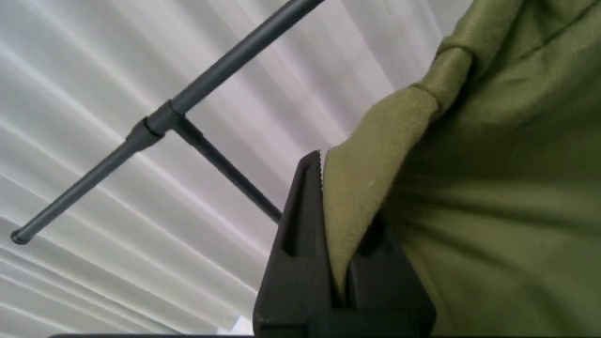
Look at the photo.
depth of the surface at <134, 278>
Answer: 1.42 metres
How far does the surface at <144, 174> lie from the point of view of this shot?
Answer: 1.16 metres
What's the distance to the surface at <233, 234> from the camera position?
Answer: 1.39 metres
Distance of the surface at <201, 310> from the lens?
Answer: 1.61 metres
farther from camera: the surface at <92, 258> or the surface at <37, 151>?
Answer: the surface at <92, 258>
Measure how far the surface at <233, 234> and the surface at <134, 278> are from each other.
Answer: 0.52 metres
